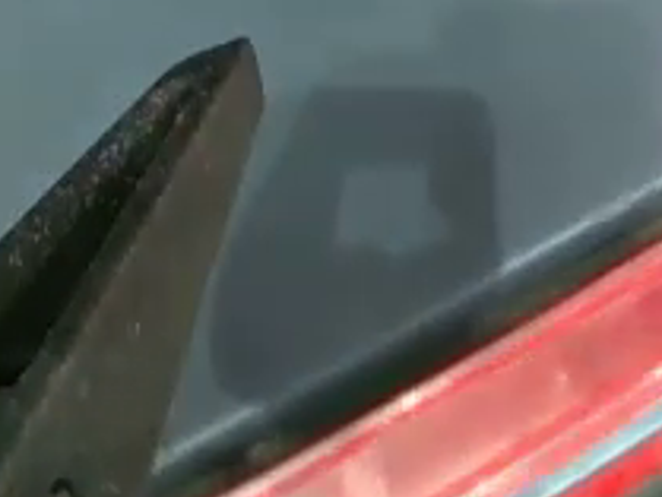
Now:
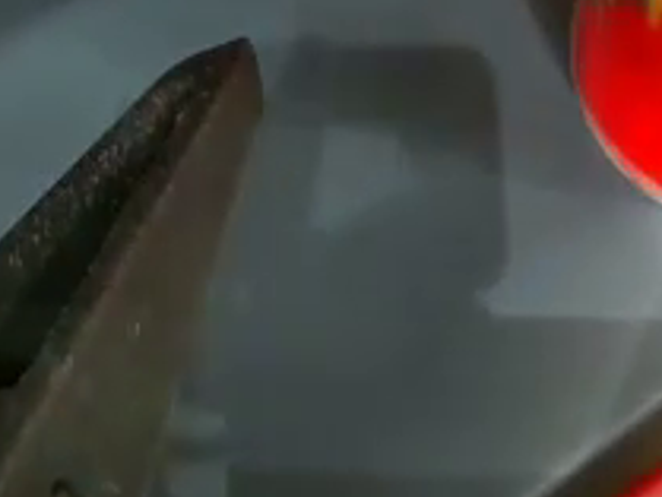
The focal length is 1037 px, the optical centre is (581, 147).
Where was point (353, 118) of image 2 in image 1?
out of view
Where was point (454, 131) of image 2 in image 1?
out of view
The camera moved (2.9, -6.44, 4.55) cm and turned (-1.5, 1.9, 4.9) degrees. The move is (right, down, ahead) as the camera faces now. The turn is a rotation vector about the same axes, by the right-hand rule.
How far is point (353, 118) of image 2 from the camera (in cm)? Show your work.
Match in image 1: out of view, so can't triangulate
Estimated depth ≈ 19.0 cm
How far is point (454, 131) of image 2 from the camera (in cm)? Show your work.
Match in image 1: out of view, so can't triangulate
Estimated depth ≈ 19.1 cm
